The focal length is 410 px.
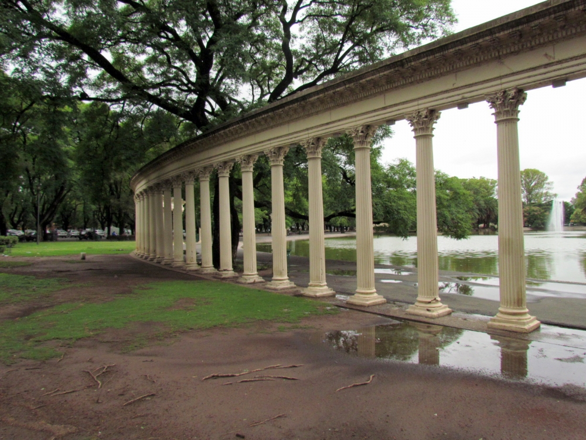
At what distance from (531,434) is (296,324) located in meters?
6.45

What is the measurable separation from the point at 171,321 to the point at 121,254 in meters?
30.5

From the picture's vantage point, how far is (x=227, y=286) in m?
17.6

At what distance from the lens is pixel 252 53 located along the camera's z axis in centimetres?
2295

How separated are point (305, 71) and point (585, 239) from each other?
47.8m

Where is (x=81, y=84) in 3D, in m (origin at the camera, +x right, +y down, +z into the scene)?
(-10.58, -6.77, 20.67)

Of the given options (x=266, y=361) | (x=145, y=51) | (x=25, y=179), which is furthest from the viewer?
(x=25, y=179)

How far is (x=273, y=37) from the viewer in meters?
22.6

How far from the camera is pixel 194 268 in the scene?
24094 mm

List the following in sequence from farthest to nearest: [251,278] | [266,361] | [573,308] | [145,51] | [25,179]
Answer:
[25,179] → [145,51] → [251,278] → [573,308] → [266,361]

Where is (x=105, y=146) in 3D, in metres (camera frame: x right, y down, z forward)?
(-10.59, -4.13, 23.41)

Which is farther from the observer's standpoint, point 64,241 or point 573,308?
point 64,241

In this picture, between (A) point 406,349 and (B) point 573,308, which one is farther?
(B) point 573,308

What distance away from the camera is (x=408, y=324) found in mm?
10867

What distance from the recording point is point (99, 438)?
4984mm

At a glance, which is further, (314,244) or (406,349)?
(314,244)

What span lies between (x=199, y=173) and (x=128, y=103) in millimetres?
5662

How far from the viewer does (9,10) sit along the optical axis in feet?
58.0

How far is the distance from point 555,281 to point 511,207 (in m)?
12.4

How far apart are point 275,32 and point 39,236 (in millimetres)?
46493

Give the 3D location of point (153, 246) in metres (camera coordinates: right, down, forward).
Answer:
(-10.76, 2.01, 31.86)

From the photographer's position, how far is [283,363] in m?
7.77

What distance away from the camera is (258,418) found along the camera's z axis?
217 inches
